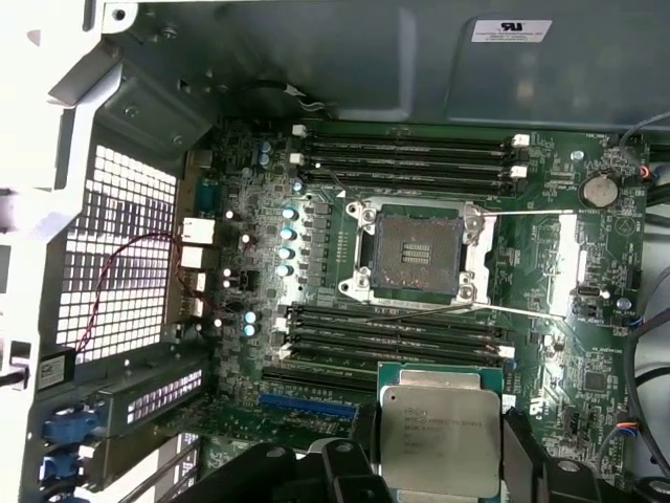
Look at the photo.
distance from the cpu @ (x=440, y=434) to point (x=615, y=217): 0.174m.
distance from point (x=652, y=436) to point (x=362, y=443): 0.194m.
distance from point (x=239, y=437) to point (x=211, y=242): 0.114m.
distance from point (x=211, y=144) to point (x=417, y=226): 0.146m.
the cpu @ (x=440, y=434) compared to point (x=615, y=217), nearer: The cpu @ (x=440, y=434).
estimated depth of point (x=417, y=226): 0.253m.
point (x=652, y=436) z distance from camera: 0.221m.
